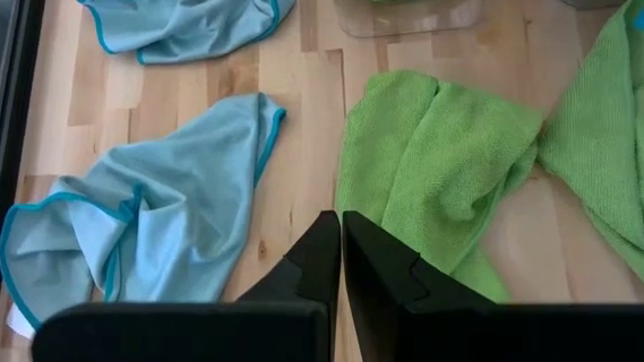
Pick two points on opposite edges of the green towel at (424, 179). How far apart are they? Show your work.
Actual span ≈ 13.6 cm
Edge pixels: (341, 163), (502, 195)
Span in the image = √((502 − 341)² + (195 − 163)²) = 164 px
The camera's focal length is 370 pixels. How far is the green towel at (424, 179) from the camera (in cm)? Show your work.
Depth = focal length × actual span ÷ span in the image = 370 × 13.6 ÷ 164 = 30.7 cm
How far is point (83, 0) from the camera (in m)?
0.41
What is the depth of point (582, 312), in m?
0.03
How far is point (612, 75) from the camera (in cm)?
30.9
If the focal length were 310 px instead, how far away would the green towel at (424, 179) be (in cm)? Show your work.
Depth = focal length × actual span ÷ span in the image = 310 × 13.6 ÷ 164 = 25.7 cm
